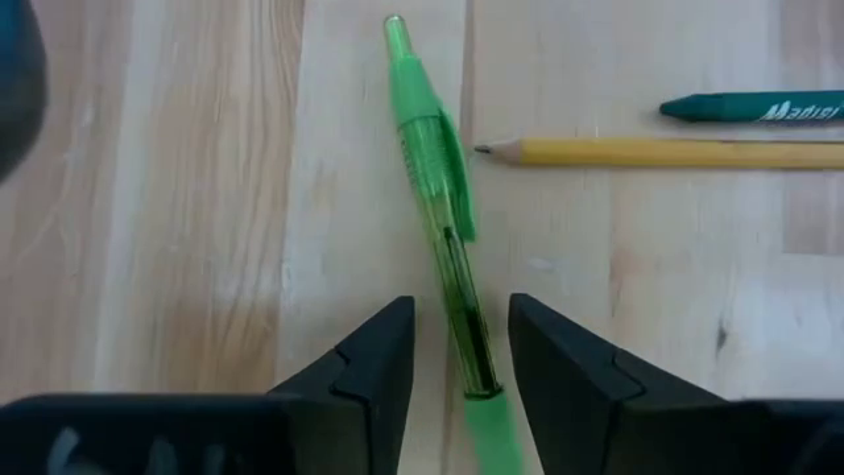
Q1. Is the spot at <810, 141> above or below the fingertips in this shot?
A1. Above.

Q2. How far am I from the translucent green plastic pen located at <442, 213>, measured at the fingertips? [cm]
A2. 2.7cm.

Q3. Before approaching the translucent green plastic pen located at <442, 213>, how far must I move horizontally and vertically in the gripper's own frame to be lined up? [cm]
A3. 0.6cm left, 2.6cm up.

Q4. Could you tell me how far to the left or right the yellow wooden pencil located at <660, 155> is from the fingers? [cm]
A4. 5.4cm right.

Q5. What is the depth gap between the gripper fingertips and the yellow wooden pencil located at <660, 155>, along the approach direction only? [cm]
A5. 2.1cm.

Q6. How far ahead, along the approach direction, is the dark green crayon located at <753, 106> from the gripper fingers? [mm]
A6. 25mm.

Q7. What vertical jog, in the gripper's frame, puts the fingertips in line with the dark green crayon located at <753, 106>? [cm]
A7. 5.1cm up.

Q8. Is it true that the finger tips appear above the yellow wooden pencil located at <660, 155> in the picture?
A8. No.

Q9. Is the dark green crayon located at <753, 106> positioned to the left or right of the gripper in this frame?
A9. Right.

